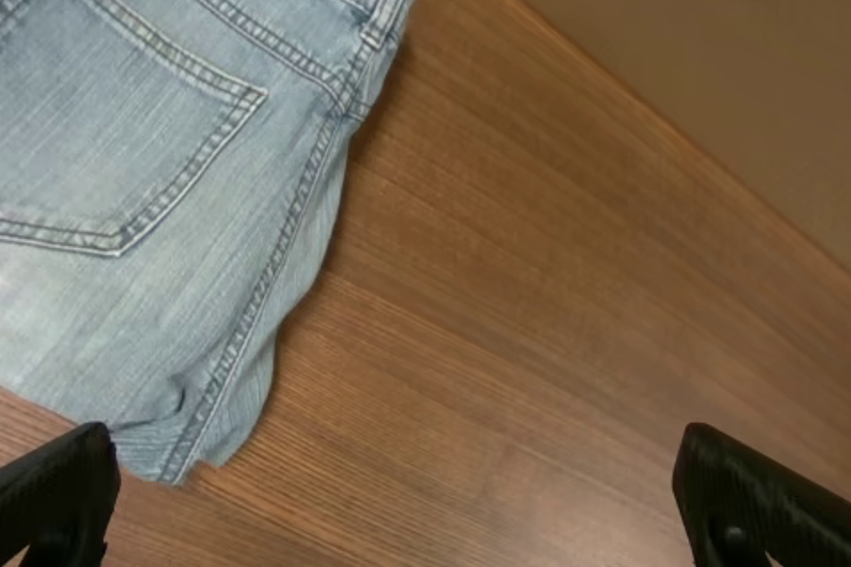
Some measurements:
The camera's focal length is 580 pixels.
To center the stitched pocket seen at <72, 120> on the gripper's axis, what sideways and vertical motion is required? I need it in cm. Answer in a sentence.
For the TCP to aim directly at the stitched pocket seen at <72, 120>, the required in-plane correction is 15.9 cm to the left and 0.5 cm up.
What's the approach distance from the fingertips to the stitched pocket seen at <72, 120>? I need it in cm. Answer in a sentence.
In the pointing direction, the distance still to close between the jaws and the stitched pocket seen at <72, 120> is 20.7 cm.
